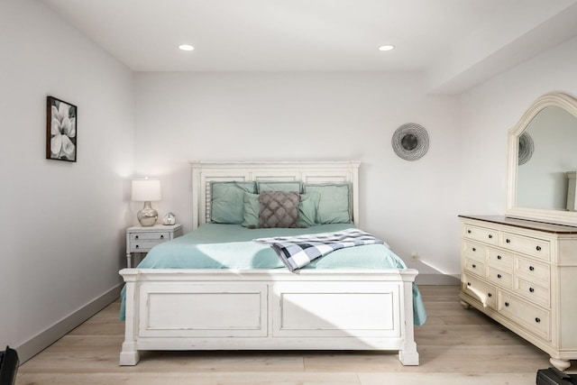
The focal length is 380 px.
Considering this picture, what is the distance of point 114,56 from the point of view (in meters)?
3.95

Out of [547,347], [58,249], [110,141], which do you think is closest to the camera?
[547,347]

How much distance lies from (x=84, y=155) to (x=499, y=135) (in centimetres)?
395

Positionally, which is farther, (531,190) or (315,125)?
(315,125)

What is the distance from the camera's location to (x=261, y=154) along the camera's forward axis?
14.7 ft

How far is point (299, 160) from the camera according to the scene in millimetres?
4477

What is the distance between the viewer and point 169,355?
8.59ft

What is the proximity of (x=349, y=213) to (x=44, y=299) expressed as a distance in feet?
9.63

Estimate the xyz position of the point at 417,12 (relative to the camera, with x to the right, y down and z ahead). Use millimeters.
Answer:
(1022, -1425, 2965)

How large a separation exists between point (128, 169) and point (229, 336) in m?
2.59

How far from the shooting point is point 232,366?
2.46m

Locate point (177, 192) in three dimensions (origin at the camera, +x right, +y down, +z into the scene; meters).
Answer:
(-1.33, 0.00, 4.48)

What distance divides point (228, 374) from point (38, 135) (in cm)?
216

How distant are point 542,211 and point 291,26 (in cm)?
257

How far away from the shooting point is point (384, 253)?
254 centimetres

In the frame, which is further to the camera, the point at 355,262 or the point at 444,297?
the point at 444,297

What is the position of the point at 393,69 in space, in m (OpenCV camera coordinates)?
(1.23, -1.44, 4.41)

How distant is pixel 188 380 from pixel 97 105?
2660 mm

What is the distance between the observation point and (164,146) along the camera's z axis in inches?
176

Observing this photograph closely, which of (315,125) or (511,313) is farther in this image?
(315,125)

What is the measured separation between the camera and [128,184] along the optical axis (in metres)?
4.27

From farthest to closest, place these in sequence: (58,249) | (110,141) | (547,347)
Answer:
(110,141), (58,249), (547,347)

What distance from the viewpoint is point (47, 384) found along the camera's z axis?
2.22m
